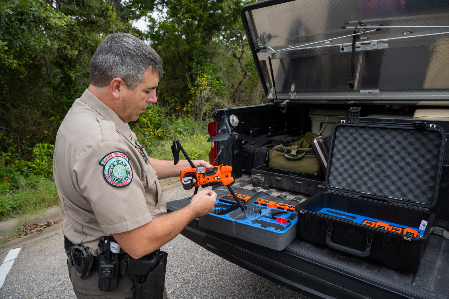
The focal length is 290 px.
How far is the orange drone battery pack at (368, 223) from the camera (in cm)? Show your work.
Edges: (362, 221), (375, 224)
True size ≈ 9.4 cm
Apparent size = √((375 − 362)² + (224 − 221)²) = 13 px
Depth = focal length × true size / apparent size = 290 × 9.4 / 13 = 209.7 cm
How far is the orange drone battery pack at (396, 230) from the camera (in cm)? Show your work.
Edges: (388, 227), (402, 231)
True size ≈ 9.3 cm
Apparent size = √((402 − 388)² + (231 − 227)²) = 15 px
Depth = focal length × true size / apparent size = 290 × 9.3 / 15 = 179.8 cm
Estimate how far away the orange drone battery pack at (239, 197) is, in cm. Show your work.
Edges: (229, 194), (249, 198)
True size ≈ 17.5 cm
Apparent size = √((249 − 229)² + (198 − 194)²) = 20 px
Depth = focal length × true size / apparent size = 290 × 17.5 / 20 = 253.8 cm
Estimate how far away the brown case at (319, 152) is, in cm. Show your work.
Edges: (330, 134), (325, 174)
True size ≈ 38.5 cm
Apparent size = √((330 − 325)² + (174 − 134)²) = 40 px
Depth = focal length × true size / apparent size = 290 × 38.5 / 40 = 279.1 cm
